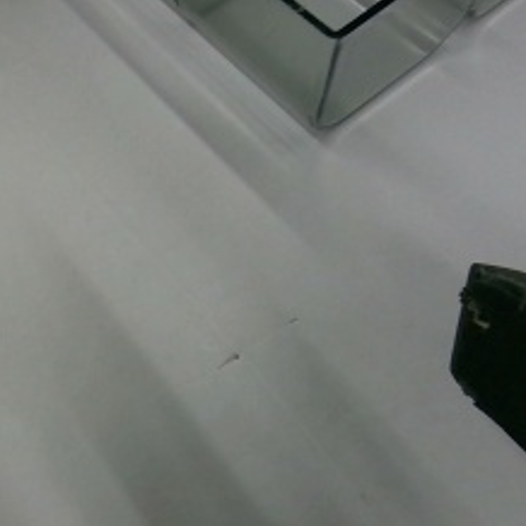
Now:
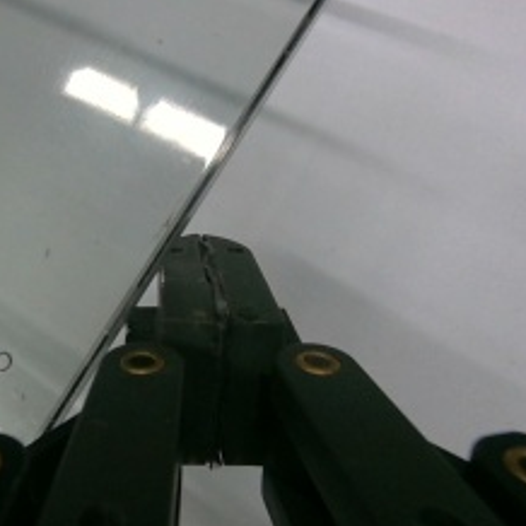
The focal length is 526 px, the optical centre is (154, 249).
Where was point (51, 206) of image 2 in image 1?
out of view
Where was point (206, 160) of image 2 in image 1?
out of view
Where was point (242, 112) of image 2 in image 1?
out of view
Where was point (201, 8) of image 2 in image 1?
out of view
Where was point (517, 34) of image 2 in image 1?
out of view
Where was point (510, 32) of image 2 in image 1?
out of view
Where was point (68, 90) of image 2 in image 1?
out of view
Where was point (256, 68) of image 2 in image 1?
out of view
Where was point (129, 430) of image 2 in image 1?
on the gripper
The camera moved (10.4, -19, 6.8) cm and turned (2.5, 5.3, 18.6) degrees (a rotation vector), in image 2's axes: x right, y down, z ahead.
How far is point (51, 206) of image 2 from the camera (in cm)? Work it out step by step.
Match in image 1: out of view, so can't triangulate
Estimated depth: about 14.5 cm
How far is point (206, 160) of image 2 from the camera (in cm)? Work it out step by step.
Match in image 1: out of view, so can't triangulate
Estimated depth: about 14.2 cm
